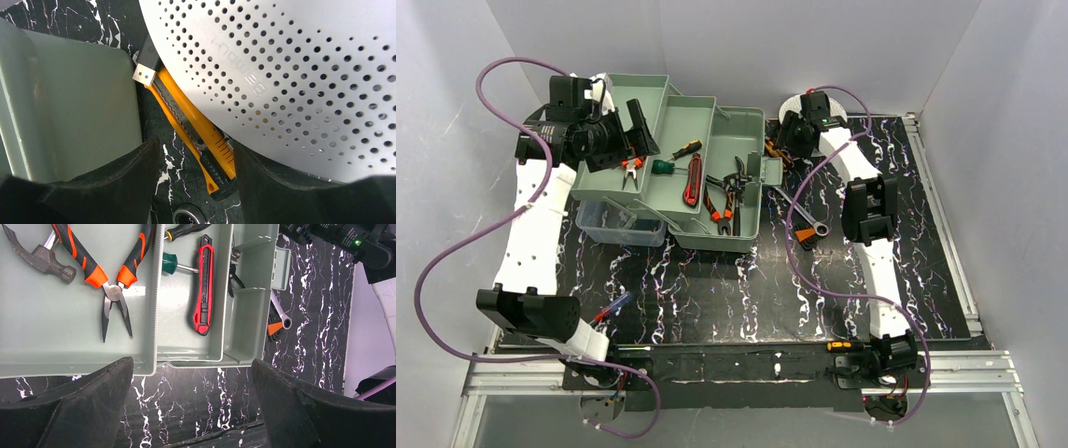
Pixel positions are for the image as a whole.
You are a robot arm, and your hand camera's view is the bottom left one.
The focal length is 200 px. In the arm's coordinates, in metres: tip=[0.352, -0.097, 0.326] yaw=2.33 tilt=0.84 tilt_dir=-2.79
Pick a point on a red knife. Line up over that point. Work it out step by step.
Red knife: at (203, 289)
Where the gripper would land: (133, 329)
Gap right in the image: about 0.091 m
Gap up in the image: about 0.075 m
Image right, in the arm's axes = (cos(yaw), sin(yaw)) = (cos(2.33), sin(2.33)) = (-0.688, 0.725)
Image up, in the arm's axes = (-sin(yaw), cos(yaw)) = (-0.725, -0.688)
Move = gap right * image right + gap up * image up = 0.091 * (-0.688, 0.725) + 0.075 * (-0.725, -0.688) = (-0.117, 0.014) m
New position = tip + move = (0.352, -0.097) + (-0.117, 0.014) = (0.235, -0.083) m
Distance to move = sqrt((-0.117)^2 + 0.014^2) = 0.118 m
Lined up before moving (within 0.02 m)? 0.118 >= 0.02, so no
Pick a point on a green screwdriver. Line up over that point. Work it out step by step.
Green screwdriver: at (175, 265)
Where the gripper would land: (133, 329)
Gap right in the image: about 0.040 m
Gap up in the image: about 0.104 m
Image right, in the arm's axes = (cos(yaw), sin(yaw)) = (cos(2.33), sin(2.33)) = (-0.688, 0.725)
Image up, in the arm's axes = (-sin(yaw), cos(yaw)) = (-0.725, -0.688)
Move = gap right * image right + gap up * image up = 0.040 * (-0.688, 0.725) + 0.104 * (-0.725, -0.688) = (-0.103, -0.043) m
New position = tip + move = (0.352, -0.097) + (-0.103, -0.043) = (0.249, -0.140) m
Distance to move = sqrt((-0.103)^2 + (-0.043)^2) = 0.112 m
Lined up before moving (within 0.02 m)? 0.112 >= 0.02, so no
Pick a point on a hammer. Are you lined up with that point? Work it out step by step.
Hammer: at (44, 259)
Where the gripper would land: (133, 329)
Gap right in the image: about -0.108 m
Gap up in the image: about 0.088 m
Image right, in the arm's axes = (cos(yaw), sin(yaw)) = (cos(2.33), sin(2.33)) = (-0.688, 0.725)
Image up, in the arm's axes = (-sin(yaw), cos(yaw)) = (-0.725, -0.688)
Move = gap right * image right + gap up * image up = -0.108 * (-0.688, 0.725) + 0.088 * (-0.725, -0.688) = (0.011, -0.139) m
New position = tip + move = (0.352, -0.097) + (0.011, -0.139) = (0.363, -0.236) m
Distance to move = sqrt(0.011^2 + (-0.139)^2) = 0.139 m
Lined up (within 0.02 m)? 0.139 >= 0.02, so no
